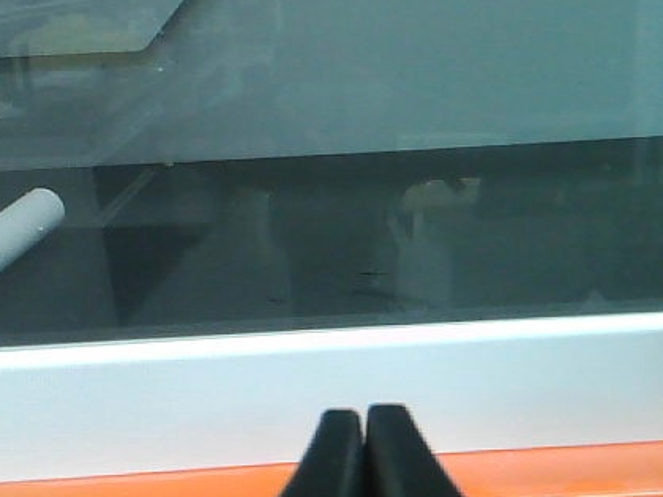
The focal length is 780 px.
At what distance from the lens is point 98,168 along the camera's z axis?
929mm

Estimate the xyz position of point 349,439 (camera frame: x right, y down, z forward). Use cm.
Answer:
(0.2, 2.5, 10.3)

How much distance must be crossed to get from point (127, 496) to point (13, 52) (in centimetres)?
76.7

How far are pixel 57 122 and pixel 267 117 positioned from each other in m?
0.238

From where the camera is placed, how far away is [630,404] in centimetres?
20.5

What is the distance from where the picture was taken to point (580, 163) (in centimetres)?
83.7

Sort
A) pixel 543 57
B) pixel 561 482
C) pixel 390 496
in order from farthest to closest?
pixel 543 57 → pixel 561 482 → pixel 390 496

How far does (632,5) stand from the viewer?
2.826ft

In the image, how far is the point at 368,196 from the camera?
76.8cm

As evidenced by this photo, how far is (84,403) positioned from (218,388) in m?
0.036

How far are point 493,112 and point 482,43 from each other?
8.1 cm

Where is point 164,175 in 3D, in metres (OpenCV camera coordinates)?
(-0.193, -0.084, 0.915)

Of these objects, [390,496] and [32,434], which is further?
[32,434]

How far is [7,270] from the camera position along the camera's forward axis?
2.052ft

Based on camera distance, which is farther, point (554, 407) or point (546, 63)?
point (546, 63)

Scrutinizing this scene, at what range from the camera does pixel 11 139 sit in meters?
0.919

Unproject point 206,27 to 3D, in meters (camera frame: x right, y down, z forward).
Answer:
(-0.137, -0.243, 0.870)

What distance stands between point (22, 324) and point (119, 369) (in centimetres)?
35.9

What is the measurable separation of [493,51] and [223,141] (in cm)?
32.6

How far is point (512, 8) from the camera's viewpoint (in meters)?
0.863

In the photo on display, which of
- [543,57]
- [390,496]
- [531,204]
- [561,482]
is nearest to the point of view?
[390,496]

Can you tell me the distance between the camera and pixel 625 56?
88.3 cm

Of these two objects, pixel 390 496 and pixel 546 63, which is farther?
pixel 546 63
